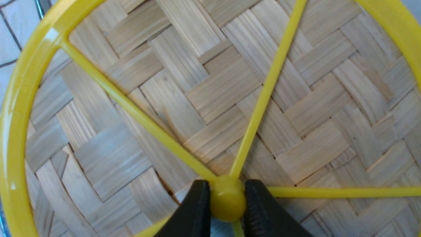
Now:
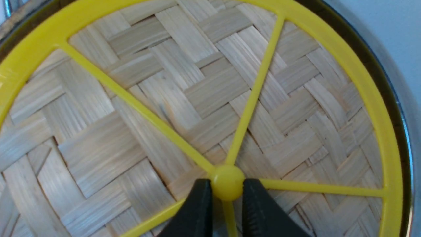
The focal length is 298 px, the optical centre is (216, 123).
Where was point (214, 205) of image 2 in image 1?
moved
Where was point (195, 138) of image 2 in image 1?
moved
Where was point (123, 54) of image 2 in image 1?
moved
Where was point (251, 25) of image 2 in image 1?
out of view
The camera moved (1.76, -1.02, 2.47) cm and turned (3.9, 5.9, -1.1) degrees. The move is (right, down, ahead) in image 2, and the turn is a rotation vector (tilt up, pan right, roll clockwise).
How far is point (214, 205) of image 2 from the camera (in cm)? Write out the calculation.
Match in image 1: it moved, so can't triangulate
Depth ≈ 11.7 cm
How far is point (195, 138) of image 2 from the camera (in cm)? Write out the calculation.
Match in image 1: it moved, so can't triangulate
Depth ≈ 12.6 cm
